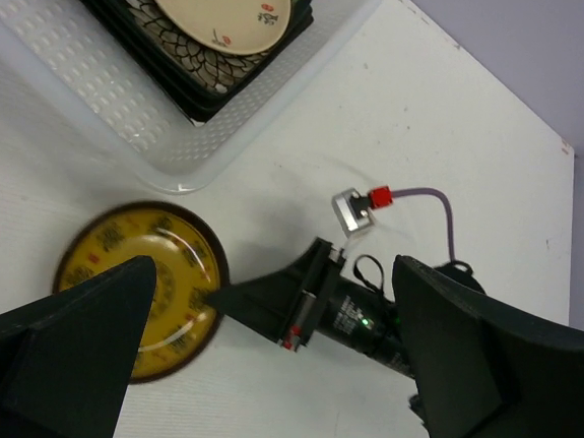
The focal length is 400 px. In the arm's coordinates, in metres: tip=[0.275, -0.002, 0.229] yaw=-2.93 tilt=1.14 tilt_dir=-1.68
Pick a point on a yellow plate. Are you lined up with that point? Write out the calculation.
Yellow plate: at (181, 298)
Where the gripper would land if lowered vertically: (132, 275)
Gap right in the picture ≈ 0.038 m
Gap up in the picture ≈ -0.020 m
Picture right, in the arm's axes = (cos(yaw), sin(yaw)) = (cos(-2.93), sin(-2.93)) = (-0.978, -0.210)
Picture up, in the arm's axes = (-sin(yaw), cos(yaw)) = (0.210, -0.978)
Move = gap right * picture right + gap up * picture up = 0.038 * (-0.978, -0.210) + (-0.020) * (0.210, -0.978) = (-0.041, 0.012) m
Target = tip + move = (0.275, -0.002) + (-0.041, 0.012) = (0.234, 0.010) m
Distance to move = sqrt((-0.041)^2 + 0.012^2) = 0.043 m
Lined up (within 0.02 m)? 0.043 >= 0.02, so no
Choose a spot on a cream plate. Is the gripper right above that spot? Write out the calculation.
Cream plate: at (219, 5)
Where the gripper would land if lowered vertically: (132, 275)
Gap right in the picture ≈ 0.048 m
Gap up in the picture ≈ 0.239 m
Picture right, in the arm's axes = (cos(yaw), sin(yaw)) = (cos(-2.93), sin(-2.93)) = (-0.978, -0.210)
Picture up, in the arm's axes = (-sin(yaw), cos(yaw)) = (0.210, -0.978)
Move = gap right * picture right + gap up * picture up = 0.048 * (-0.978, -0.210) + 0.239 * (0.210, -0.978) = (0.003, -0.244) m
Target = tip + move = (0.275, -0.002) + (0.003, -0.244) = (0.278, -0.246) m
Distance to move = sqrt(0.003^2 + (-0.244)^2) = 0.244 m
Lined up (within 0.02 m)? 0.244 >= 0.02, so no
